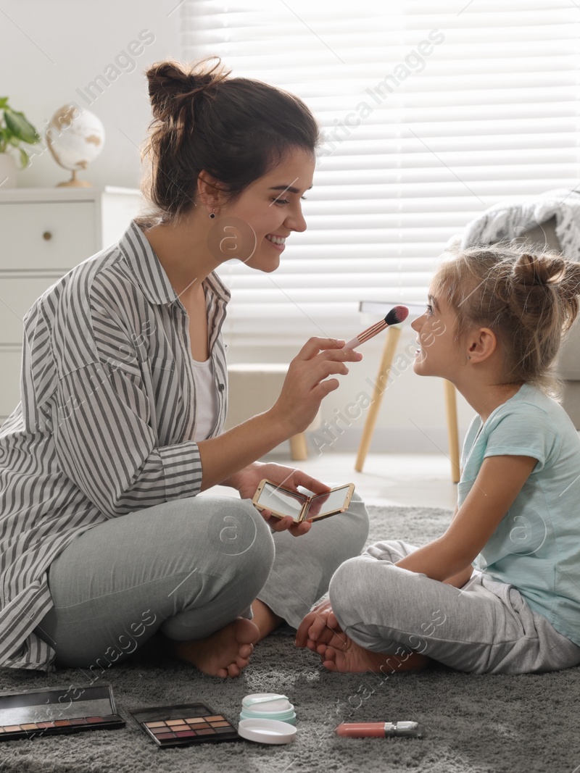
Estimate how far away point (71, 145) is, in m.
3.502
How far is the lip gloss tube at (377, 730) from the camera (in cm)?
110.7
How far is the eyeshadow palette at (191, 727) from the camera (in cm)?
113.0
